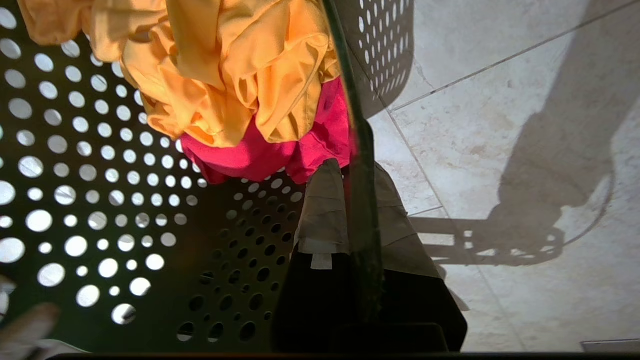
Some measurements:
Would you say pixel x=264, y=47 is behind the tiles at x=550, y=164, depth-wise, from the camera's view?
No.
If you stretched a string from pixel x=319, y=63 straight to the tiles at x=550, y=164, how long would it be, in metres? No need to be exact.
0.38 metres or so.
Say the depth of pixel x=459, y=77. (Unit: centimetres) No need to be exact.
About 37 centimetres from the camera.
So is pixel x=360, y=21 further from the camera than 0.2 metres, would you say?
Yes.
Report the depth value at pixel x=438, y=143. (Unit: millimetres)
Depth: 444 millimetres.
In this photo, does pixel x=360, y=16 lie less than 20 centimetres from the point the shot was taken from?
No.
